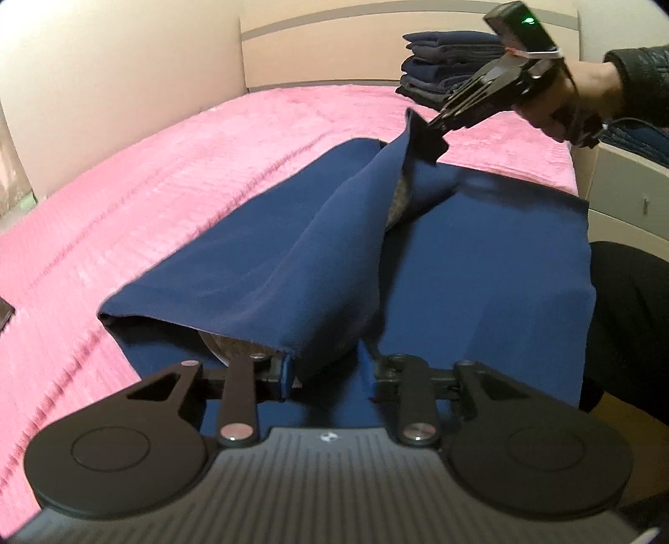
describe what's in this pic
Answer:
A gripper's view of a blue cloth on a pink-covered bed, with a person's hand using another handheld gripper to lift part of the cloth and a stack of folded dark fabric behind.
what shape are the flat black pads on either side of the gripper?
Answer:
They're rounded, roughly circular discs.
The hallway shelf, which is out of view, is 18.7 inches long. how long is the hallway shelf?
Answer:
It's 18.7 inches long.
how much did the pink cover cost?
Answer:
Can't tell the price from a photo.
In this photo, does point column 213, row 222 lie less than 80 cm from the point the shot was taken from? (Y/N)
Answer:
Y.
